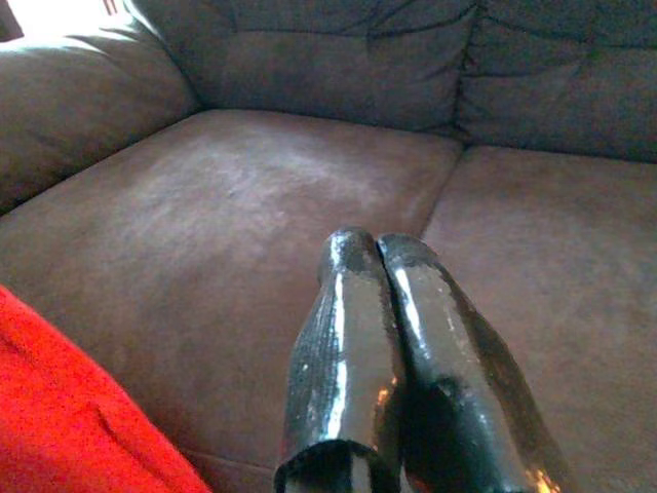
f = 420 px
The spot at pixel (407, 219) is at a depth of 0.44 m.
Of the spot at pixel (635, 34) and the spot at pixel (554, 251), the camera is closer to the spot at pixel (554, 251).
The estimated depth of the spot at pixel (577, 21) from the camera is 0.50 m.
The distance between the camera and the spot at pixel (64, 53) comes out to 0.62 m.
The distance between the camera and the spot at pixel (586, 418) comes out to 0.26 m.
Looking through the camera, the spot at pixel (390, 59) is about 0.60 m away.
